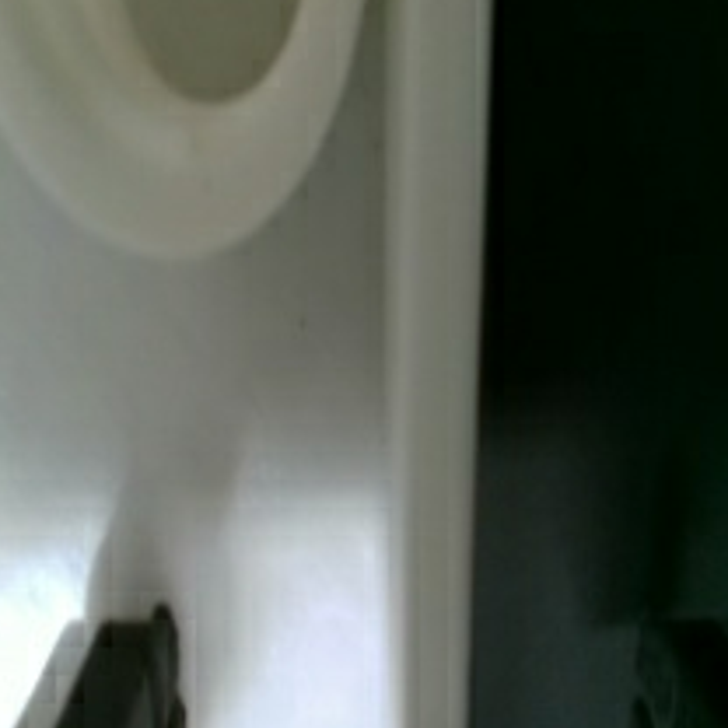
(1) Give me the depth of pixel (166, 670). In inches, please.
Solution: 3.2 in.
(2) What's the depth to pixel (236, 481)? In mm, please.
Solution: 84 mm.
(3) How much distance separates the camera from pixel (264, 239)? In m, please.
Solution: 0.077 m.
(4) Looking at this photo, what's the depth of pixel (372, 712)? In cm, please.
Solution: 9.2 cm.
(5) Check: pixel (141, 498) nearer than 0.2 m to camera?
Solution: Yes.
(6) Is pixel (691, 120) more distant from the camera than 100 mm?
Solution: No.
